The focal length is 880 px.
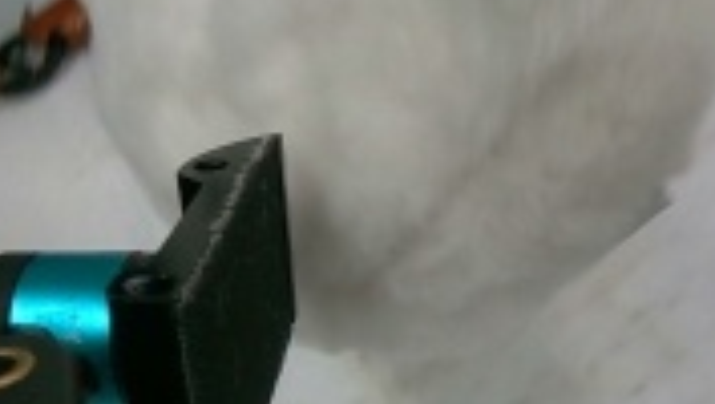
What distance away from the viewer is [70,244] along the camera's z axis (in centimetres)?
23.0

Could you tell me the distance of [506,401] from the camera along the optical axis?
165 mm

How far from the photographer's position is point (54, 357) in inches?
2.87

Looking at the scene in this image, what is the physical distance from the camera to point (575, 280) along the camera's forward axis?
0.178 meters

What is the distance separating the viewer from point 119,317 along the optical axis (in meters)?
0.075

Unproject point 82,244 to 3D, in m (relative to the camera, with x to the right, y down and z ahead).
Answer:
(-0.068, 0.011, 0.229)

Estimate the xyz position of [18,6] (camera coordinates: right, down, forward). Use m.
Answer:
(-0.117, -0.068, 0.322)

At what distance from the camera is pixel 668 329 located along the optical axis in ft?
0.539

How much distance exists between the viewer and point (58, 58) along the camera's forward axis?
28.2 centimetres

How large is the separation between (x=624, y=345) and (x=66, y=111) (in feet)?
0.594

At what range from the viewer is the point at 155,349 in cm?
7.4

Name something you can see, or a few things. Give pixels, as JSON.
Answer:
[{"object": "fur", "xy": [438, 30]}]
